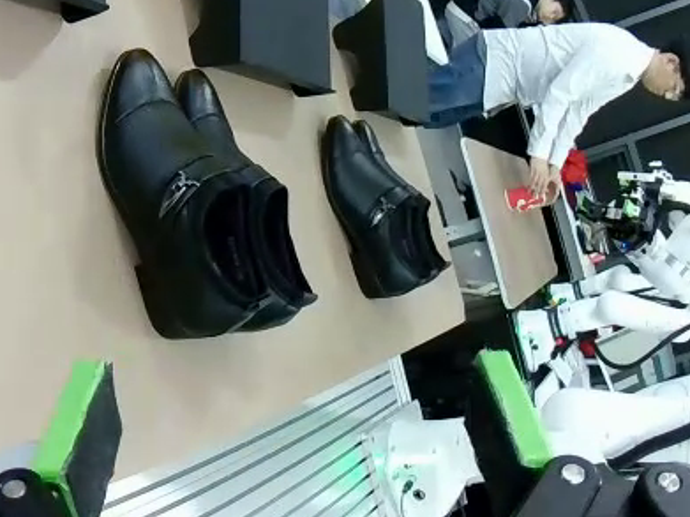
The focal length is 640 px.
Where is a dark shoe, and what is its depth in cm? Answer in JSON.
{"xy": [182, 198], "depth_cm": 50.4}
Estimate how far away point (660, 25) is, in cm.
377.7
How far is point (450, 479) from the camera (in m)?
1.022
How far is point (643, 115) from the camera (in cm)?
394.9
